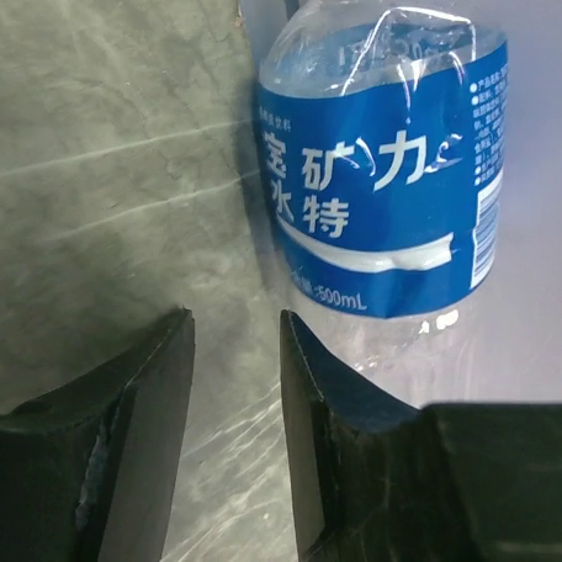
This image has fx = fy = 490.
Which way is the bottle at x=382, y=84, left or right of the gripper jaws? right
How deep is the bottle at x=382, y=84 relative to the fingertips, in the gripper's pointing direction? 0.019 metres
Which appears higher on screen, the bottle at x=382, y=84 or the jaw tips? the bottle at x=382, y=84
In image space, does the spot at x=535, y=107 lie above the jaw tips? yes
